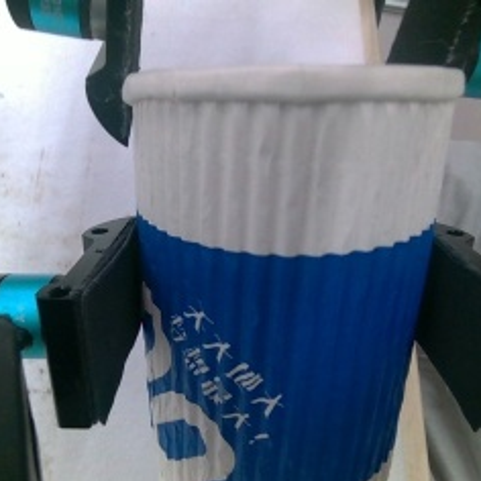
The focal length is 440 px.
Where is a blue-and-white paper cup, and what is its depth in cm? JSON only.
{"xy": [290, 296], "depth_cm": 6.8}
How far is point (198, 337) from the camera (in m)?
0.07
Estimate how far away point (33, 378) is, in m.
0.18
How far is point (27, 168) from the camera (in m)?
0.21
